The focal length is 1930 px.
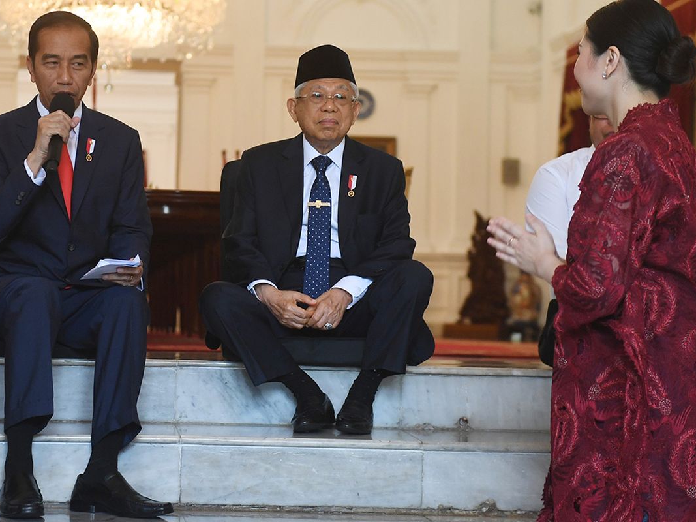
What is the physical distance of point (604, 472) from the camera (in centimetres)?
349

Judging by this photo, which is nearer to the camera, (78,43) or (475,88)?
(78,43)

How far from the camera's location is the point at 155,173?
81.8 ft

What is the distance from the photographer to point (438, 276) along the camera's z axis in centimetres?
1794

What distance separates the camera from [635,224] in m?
3.38

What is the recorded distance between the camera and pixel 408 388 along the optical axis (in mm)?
6423

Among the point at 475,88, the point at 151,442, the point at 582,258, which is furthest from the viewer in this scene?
the point at 475,88

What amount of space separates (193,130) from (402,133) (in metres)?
1.99

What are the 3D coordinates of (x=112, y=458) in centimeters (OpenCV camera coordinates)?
(-64, 53, 522)

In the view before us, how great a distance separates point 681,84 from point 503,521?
2094mm

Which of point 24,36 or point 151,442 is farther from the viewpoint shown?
point 24,36

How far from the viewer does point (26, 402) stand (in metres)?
5.11

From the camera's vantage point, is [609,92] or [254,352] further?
[254,352]

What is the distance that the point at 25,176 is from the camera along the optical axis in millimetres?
5418

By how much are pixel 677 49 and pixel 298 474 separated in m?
2.34

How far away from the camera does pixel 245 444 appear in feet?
18.1

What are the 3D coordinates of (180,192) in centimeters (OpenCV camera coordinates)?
(-87, -36, 1000)

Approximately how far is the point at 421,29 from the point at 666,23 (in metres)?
14.6

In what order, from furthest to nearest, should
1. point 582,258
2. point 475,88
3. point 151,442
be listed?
point 475,88, point 151,442, point 582,258

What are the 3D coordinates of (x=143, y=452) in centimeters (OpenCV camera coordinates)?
(-58, 55, 552)

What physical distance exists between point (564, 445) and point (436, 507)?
81.8 inches

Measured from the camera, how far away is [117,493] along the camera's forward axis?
5.09m

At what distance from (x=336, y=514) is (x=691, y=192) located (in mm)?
2300
